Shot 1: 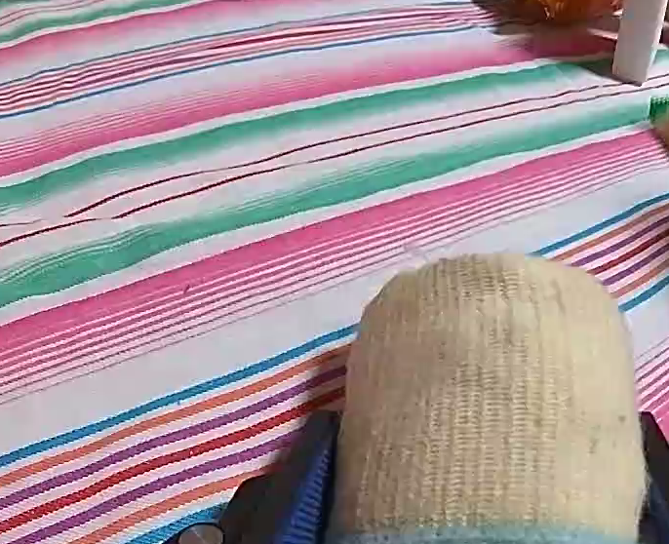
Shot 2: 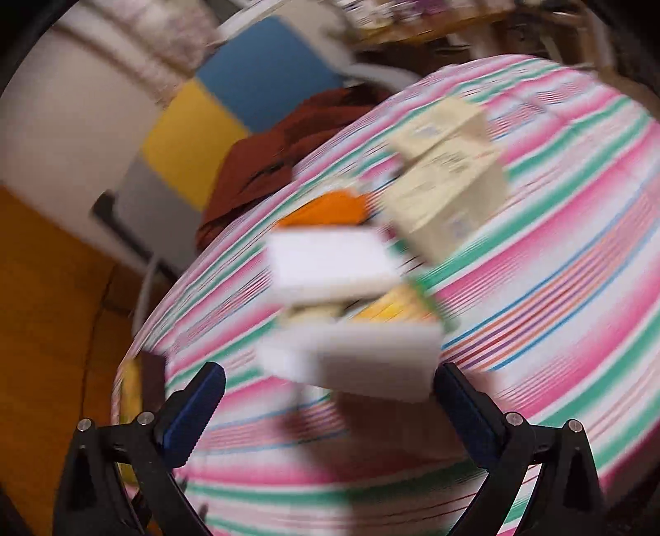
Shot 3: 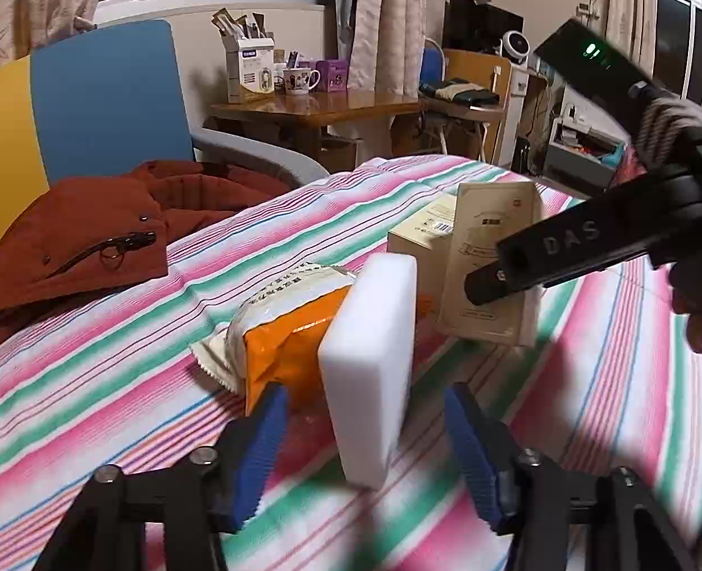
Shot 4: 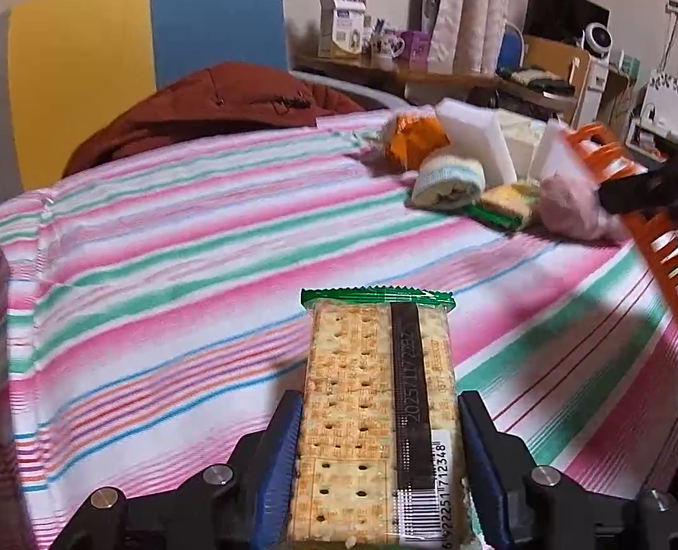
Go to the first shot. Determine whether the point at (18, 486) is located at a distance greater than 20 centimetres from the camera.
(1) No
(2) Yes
(1) No
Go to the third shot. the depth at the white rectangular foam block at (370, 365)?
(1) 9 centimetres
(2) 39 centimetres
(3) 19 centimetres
(1) 9 centimetres
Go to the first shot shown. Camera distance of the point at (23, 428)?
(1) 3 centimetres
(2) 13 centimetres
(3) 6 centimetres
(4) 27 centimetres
(2) 13 centimetres
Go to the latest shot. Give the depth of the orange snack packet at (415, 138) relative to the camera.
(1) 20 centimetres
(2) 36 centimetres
(2) 36 centimetres
